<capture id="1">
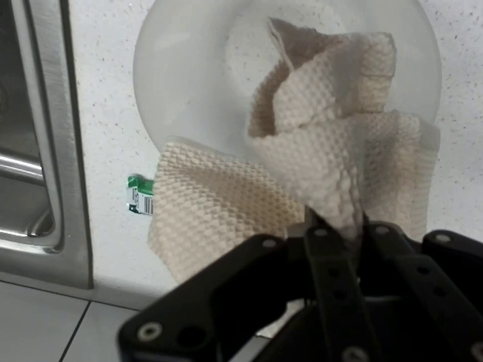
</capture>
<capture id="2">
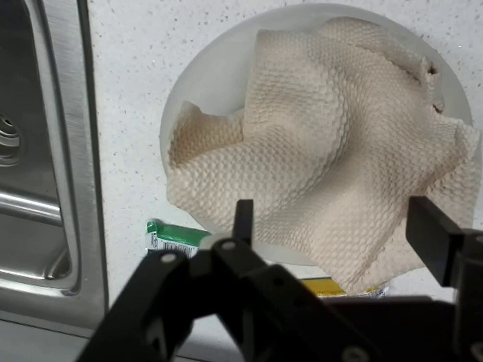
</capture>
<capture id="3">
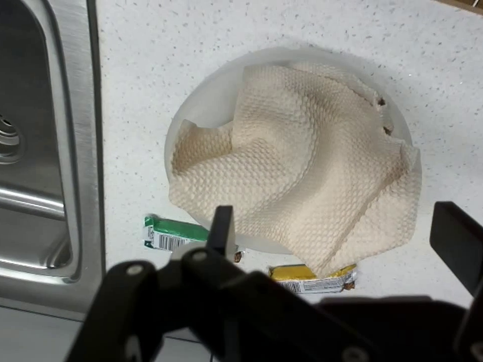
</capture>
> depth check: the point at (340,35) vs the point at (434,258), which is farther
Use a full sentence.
Comparing how far the point at (340,35) and the point at (434,258) are from the camera, the farther is the point at (434,258).
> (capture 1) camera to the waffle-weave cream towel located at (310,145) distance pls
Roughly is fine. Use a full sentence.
The waffle-weave cream towel located at (310,145) is at a depth of 14 cm.
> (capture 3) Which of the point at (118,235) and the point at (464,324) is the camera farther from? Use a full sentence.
Of the two, the point at (118,235) and the point at (464,324), the farther is the point at (118,235).
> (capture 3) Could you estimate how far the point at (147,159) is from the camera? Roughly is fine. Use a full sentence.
The distance between the lens and the point at (147,159) is 42 cm.
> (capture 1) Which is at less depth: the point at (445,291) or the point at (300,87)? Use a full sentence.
Of the point at (445,291) and the point at (300,87), the one in front from the camera's view is the point at (445,291).
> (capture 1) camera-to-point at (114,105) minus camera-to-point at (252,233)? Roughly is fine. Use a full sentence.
The additional distance from the camera to the point at (114,105), beyond the point at (252,233), is 21 cm.
